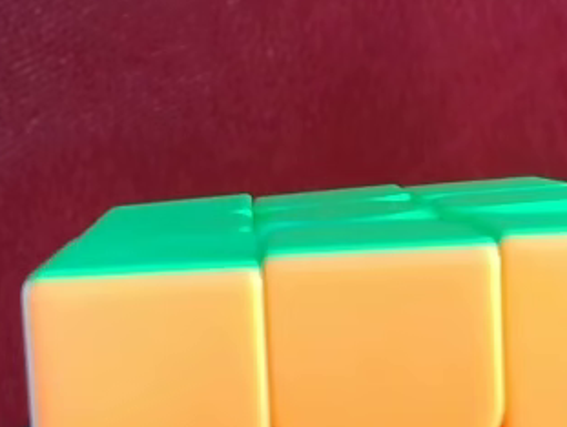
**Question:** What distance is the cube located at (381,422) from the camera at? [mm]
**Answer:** I'd estimate 82 mm.

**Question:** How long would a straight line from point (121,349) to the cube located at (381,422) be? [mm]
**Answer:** About 20 mm apart.

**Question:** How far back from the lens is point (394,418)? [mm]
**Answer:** Estimated at 82 mm.

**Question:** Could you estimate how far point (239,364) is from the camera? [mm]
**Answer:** 81 mm or so.

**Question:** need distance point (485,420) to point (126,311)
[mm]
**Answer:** Just about 28 mm.

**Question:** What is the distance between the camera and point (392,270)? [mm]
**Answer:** Maybe 81 mm.

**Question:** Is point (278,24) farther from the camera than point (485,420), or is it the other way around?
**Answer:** Point (278,24) is further.

